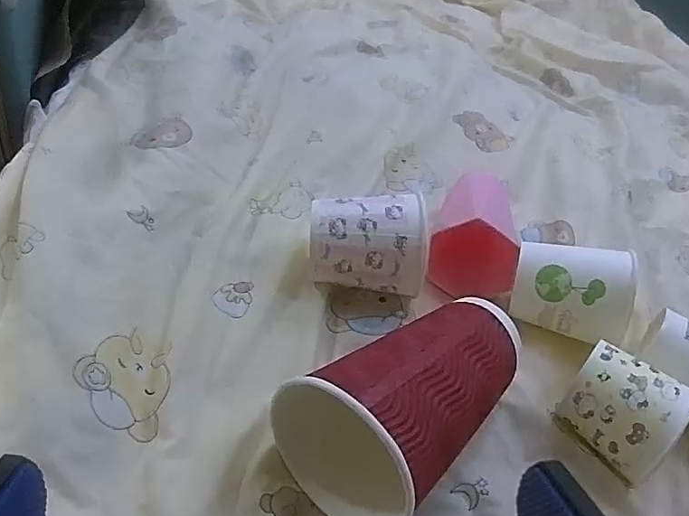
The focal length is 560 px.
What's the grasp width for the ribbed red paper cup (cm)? 7.0 cm
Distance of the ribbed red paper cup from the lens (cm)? 21.8 cm
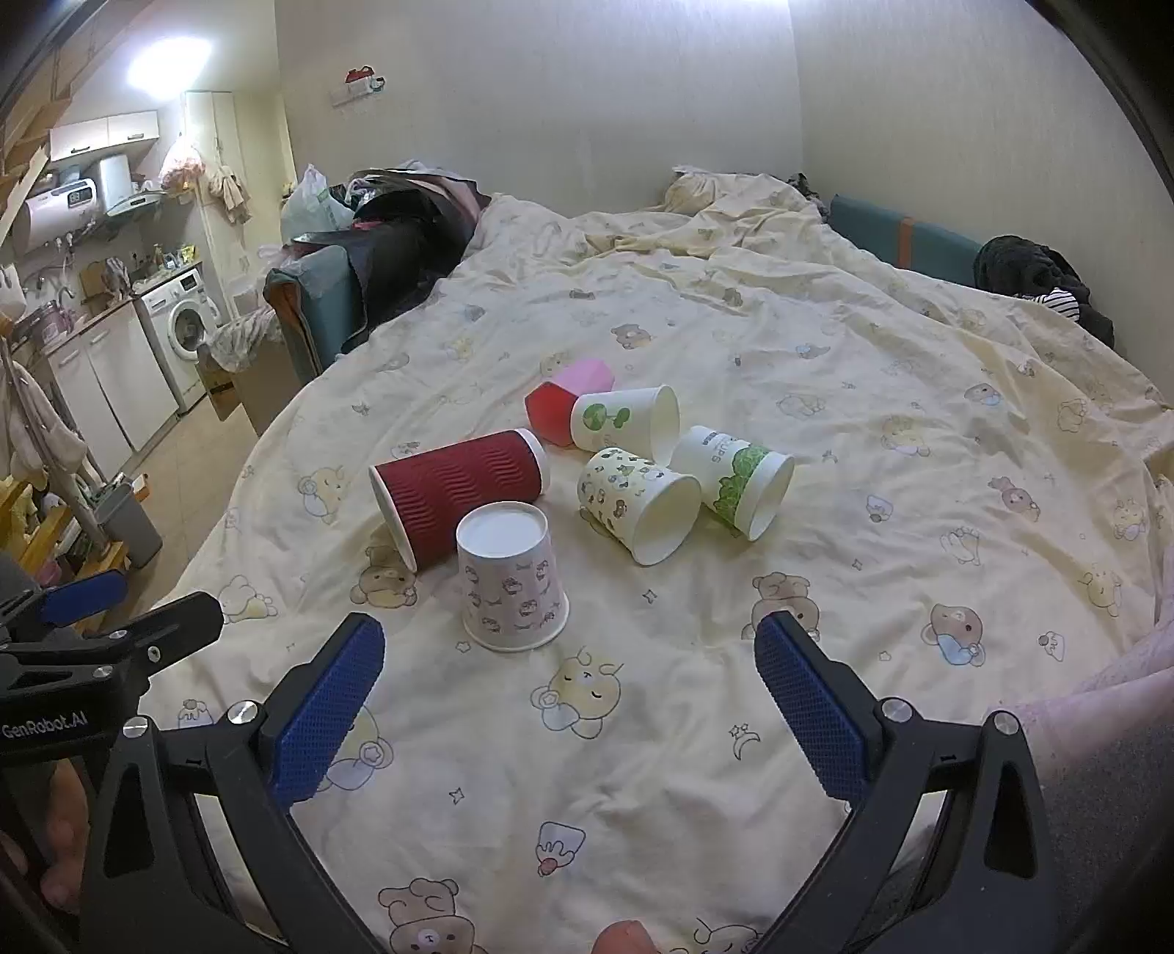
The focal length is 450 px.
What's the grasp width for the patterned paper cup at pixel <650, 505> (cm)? 5.8 cm
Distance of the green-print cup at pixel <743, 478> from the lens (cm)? 30.1 cm
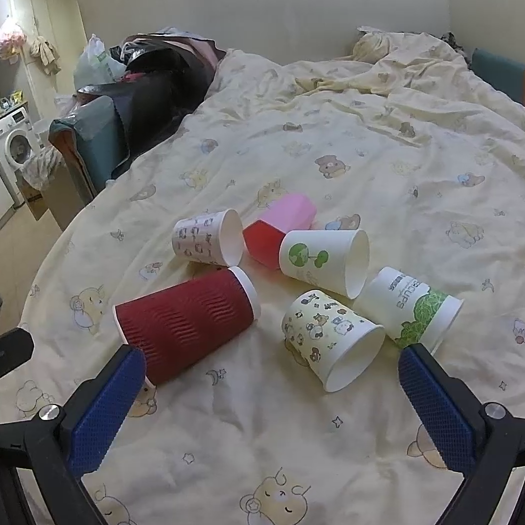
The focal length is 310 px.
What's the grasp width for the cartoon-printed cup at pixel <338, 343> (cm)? 5.6 cm
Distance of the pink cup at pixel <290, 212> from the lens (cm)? 36.9 cm
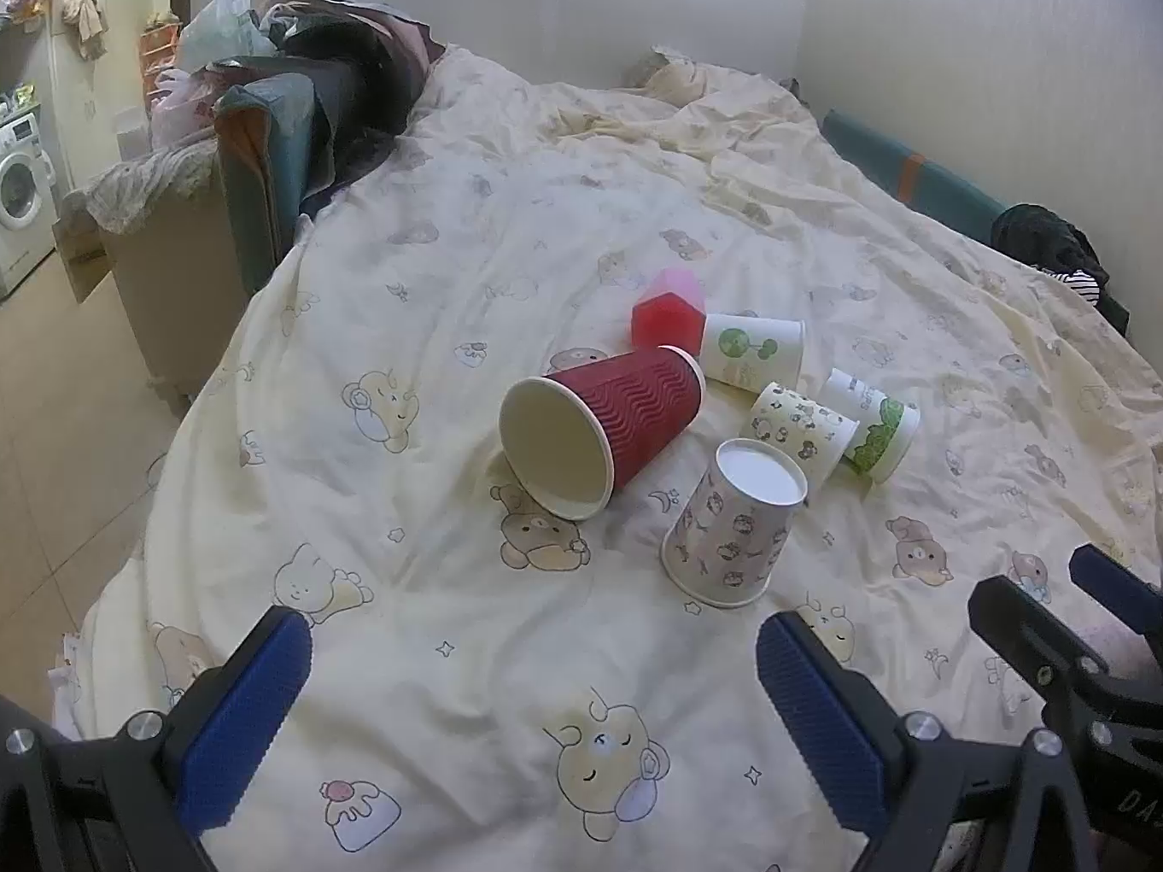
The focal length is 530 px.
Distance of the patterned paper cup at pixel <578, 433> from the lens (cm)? 28.0 cm
